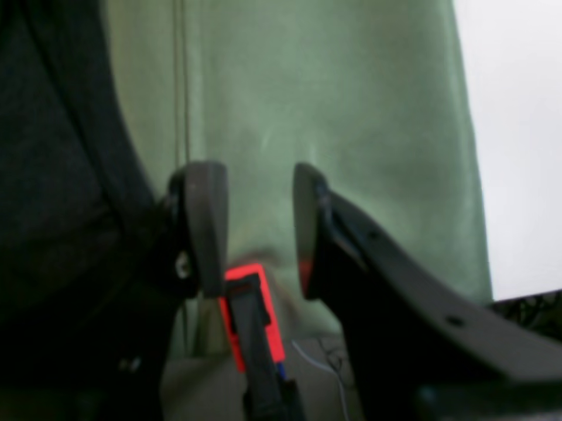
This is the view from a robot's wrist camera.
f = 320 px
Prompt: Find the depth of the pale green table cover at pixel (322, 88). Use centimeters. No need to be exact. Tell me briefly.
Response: Approximately 20 centimetres.

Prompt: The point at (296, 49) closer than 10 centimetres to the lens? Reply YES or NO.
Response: NO

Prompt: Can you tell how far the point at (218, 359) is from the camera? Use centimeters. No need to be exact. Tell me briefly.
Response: Maybe 18 centimetres.

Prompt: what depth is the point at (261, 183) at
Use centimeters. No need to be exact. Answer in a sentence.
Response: I'd say 19 centimetres.

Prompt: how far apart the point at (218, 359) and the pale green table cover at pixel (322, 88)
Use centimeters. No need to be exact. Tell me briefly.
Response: approx 17 centimetres

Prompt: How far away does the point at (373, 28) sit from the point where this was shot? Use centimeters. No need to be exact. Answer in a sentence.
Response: I'd estimate 21 centimetres.

